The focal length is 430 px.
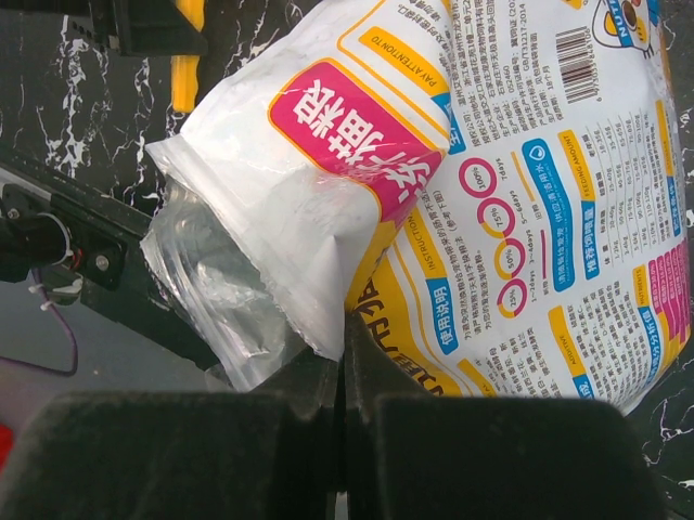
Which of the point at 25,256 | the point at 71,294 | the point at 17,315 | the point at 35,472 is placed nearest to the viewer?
the point at 35,472

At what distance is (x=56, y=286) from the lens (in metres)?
0.569

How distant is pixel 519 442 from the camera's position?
0.102 ft

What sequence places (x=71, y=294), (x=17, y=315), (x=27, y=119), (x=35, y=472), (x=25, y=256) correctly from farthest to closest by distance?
(x=17, y=315) > (x=71, y=294) > (x=27, y=119) > (x=25, y=256) > (x=35, y=472)

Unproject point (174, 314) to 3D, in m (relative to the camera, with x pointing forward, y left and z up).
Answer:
(0.516, 0.211, -0.061)

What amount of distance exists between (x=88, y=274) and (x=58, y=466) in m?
0.593

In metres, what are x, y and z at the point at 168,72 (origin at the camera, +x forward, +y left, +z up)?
(0.437, 0.186, 0.200)

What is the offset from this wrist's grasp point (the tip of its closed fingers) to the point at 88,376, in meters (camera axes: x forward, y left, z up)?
(0.445, 0.364, -0.138)

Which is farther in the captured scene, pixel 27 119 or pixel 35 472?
pixel 27 119

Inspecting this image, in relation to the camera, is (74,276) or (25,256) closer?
(25,256)

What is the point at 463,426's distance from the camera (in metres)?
0.032

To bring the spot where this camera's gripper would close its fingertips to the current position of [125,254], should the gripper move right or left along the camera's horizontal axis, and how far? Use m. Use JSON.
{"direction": "left", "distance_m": 0.271}

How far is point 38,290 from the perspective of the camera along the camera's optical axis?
580 millimetres

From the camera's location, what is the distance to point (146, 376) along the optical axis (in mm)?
556

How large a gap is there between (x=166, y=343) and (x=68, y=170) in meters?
0.243

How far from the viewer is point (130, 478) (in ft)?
0.097

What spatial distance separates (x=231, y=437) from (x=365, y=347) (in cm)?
7.7

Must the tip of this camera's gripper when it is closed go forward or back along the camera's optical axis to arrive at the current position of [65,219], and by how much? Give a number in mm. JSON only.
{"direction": "forward", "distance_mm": 370}

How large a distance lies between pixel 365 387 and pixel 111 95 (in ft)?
1.686

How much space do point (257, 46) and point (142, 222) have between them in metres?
0.242

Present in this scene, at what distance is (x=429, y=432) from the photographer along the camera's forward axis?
3.2 cm

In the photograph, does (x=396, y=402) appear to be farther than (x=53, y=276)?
No

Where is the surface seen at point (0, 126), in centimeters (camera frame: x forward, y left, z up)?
(53.0, 43.7, 17.4)

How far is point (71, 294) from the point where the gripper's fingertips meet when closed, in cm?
55.3

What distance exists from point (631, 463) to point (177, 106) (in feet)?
1.556

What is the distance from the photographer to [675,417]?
366 millimetres

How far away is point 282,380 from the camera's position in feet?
0.280
